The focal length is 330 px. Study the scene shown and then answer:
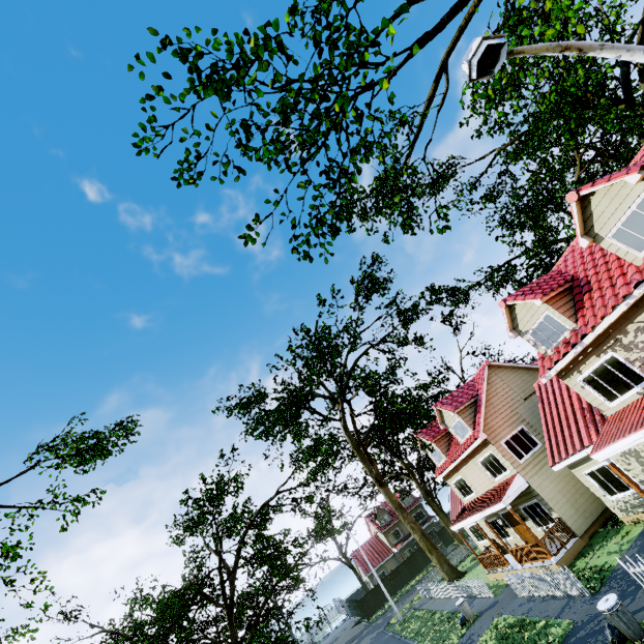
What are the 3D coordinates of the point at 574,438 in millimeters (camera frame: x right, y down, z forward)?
(11525, 5319, 15261)

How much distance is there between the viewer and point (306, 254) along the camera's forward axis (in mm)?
8115

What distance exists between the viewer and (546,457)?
18805mm

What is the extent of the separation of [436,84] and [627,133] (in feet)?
75.1

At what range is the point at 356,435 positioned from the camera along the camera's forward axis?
1278 inches

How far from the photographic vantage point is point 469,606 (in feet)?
67.6

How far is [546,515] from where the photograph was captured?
701 inches

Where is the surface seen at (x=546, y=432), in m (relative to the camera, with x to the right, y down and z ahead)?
(11.75, 5.77, 17.49)

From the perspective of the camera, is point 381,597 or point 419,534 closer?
point 419,534

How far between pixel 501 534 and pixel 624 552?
33.0ft

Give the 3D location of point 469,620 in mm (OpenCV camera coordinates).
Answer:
(8069, 16322, 18315)

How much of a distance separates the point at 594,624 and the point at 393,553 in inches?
1846

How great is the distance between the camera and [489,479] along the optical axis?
20.7 metres

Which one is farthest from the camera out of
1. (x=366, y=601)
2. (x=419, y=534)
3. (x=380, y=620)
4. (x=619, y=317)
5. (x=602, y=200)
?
(x=366, y=601)

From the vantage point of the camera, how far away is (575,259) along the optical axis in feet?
46.6

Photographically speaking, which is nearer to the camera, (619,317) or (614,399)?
(619,317)

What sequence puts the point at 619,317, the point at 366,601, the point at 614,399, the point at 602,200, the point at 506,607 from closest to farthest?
the point at 602,200, the point at 619,317, the point at 614,399, the point at 506,607, the point at 366,601

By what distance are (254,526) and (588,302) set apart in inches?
797

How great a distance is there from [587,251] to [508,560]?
19.3 meters

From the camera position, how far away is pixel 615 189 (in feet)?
32.2

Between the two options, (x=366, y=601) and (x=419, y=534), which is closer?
(x=419, y=534)

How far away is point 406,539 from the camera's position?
163 ft

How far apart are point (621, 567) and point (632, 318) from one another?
9.56m
